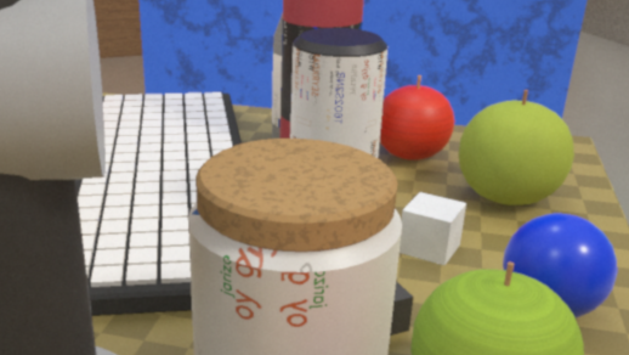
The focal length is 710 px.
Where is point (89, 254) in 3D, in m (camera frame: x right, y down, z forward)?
(-0.131, 0.045, 0.404)

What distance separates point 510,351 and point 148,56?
78.3 centimetres

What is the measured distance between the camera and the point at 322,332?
26.8 centimetres

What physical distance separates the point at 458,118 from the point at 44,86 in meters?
0.775

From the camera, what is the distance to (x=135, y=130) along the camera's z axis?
0.593 meters

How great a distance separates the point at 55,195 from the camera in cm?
22.0

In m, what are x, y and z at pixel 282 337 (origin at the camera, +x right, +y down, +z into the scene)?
(-0.012, 0.060, 0.267)

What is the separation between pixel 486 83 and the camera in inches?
35.39

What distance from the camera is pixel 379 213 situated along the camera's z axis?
0.876 feet

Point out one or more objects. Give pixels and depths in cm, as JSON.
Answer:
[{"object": "cube", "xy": [431, 227], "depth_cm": 44.0}, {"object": "jar", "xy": [292, 286], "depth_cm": 25.8}, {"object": "ball", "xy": [565, 259], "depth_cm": 36.8}]

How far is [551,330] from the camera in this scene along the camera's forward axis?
288 millimetres

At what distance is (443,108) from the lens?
57.5 centimetres

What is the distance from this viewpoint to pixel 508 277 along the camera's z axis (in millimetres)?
301
